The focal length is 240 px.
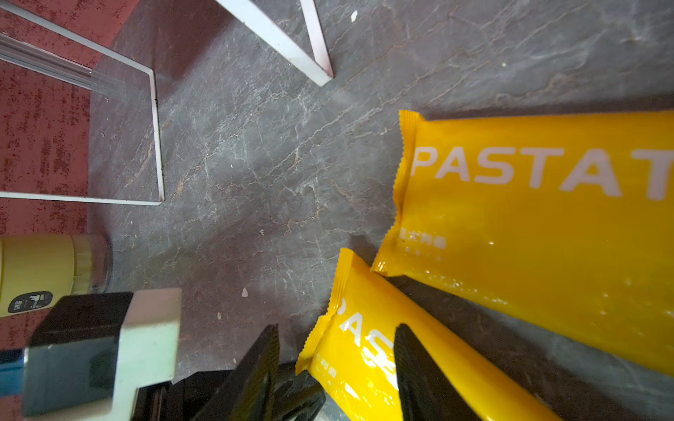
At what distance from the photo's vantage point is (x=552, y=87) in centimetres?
11.7

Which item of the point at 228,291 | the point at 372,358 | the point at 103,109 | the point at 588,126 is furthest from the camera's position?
the point at 103,109

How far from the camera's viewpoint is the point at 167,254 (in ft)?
1.025

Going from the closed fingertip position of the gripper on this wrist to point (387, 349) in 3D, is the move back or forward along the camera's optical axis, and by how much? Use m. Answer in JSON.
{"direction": "forward", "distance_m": 0.030}

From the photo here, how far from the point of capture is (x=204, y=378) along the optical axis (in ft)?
0.505

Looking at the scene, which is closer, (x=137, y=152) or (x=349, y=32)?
(x=349, y=32)

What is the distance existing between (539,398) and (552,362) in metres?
0.018

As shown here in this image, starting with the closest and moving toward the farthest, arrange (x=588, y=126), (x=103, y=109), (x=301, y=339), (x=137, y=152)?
(x=588, y=126)
(x=301, y=339)
(x=137, y=152)
(x=103, y=109)

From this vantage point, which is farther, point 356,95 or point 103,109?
point 103,109

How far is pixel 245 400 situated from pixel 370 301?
0.085 metres

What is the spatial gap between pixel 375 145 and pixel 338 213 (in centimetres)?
5.3

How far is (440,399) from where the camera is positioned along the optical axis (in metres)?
0.062

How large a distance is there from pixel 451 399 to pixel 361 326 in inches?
2.95

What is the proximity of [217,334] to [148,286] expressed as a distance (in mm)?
168

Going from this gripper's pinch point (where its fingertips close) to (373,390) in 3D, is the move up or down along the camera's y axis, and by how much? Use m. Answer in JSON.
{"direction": "down", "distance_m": 0.044}

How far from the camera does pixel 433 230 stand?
119 mm

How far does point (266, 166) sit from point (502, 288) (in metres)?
0.192

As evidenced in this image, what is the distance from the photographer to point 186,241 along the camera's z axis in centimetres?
28.8

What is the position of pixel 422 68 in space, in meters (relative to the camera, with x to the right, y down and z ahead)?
(0.057, -0.081, 0.151)

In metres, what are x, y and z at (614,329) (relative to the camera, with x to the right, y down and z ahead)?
(0.098, 0.041, 0.082)

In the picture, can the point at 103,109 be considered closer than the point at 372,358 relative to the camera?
No

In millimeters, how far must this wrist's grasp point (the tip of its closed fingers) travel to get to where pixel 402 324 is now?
31

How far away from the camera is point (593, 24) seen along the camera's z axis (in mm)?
110

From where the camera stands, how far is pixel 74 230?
1.750 feet

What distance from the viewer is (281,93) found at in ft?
0.711

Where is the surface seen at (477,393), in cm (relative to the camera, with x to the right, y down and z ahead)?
(6.2, 7.7, 10.3)

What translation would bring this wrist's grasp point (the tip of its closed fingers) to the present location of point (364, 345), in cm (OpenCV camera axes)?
(1.9, 2.3, 3.7)
